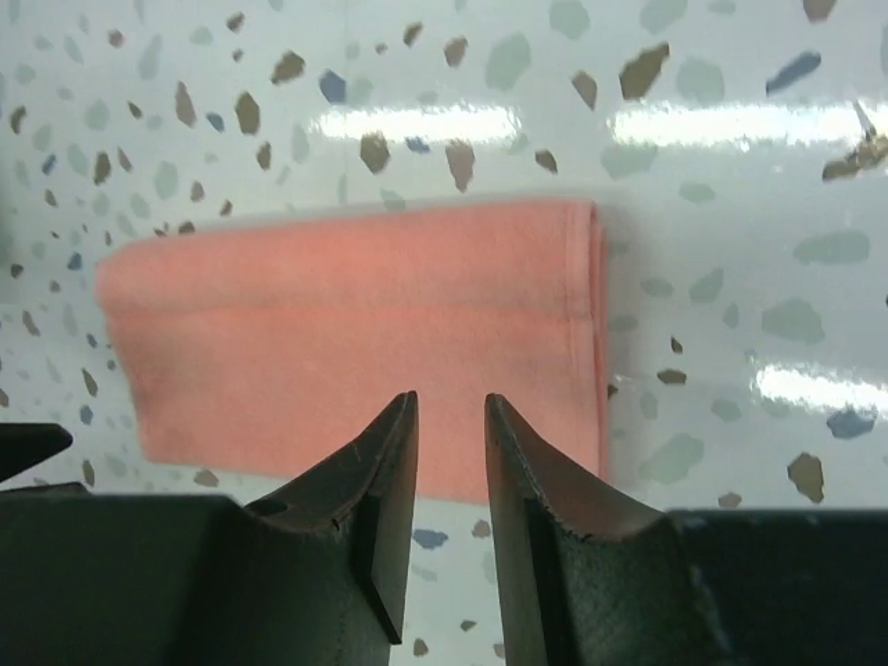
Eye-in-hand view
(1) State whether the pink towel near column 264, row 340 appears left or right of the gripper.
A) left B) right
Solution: A) left
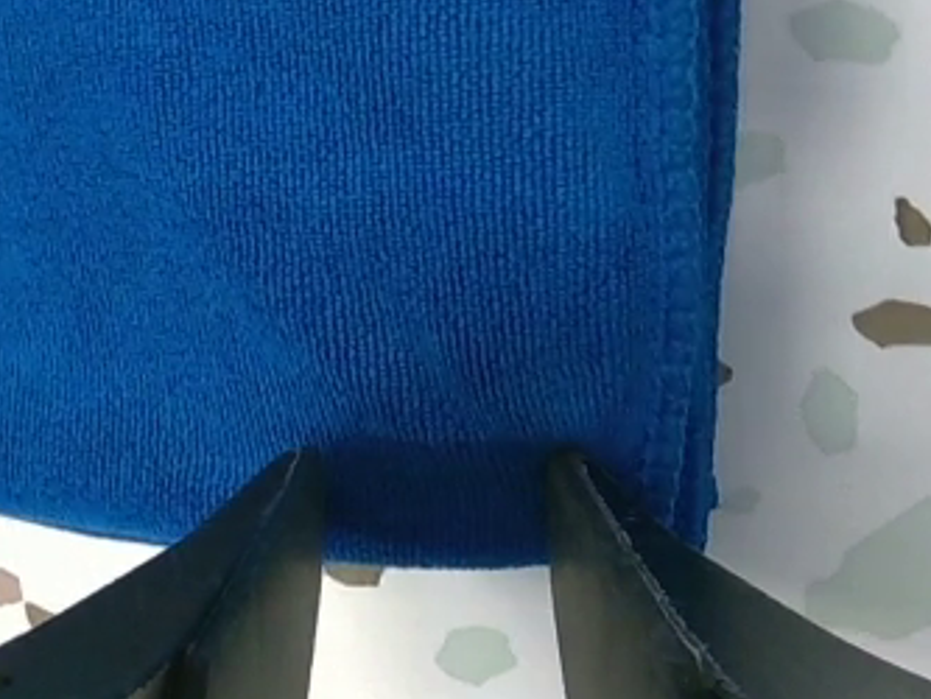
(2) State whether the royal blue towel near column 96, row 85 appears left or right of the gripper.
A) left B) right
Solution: A) left
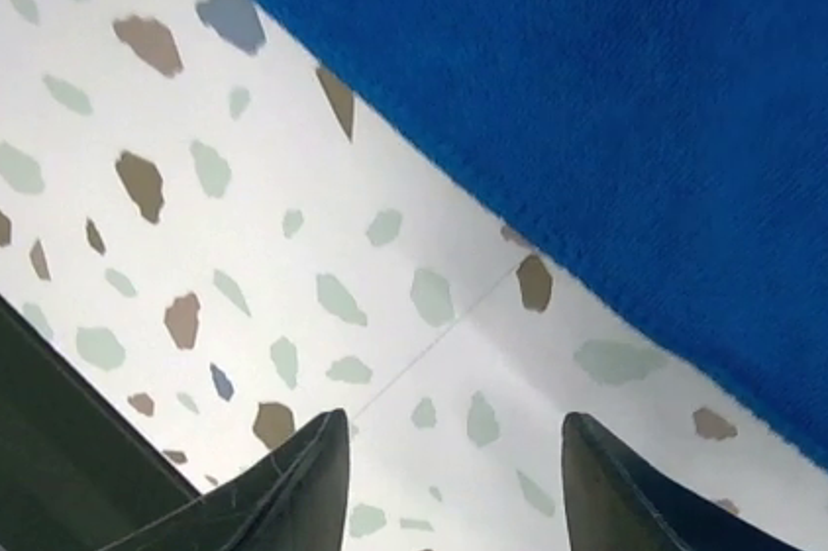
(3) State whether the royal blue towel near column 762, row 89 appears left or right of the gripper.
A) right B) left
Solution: A) right
